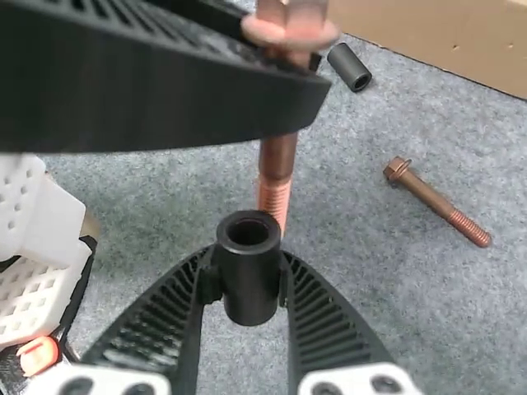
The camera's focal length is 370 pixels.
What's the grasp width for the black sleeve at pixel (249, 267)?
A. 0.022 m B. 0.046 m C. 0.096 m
A
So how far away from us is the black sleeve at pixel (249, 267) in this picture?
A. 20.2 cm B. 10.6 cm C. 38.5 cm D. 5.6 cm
B
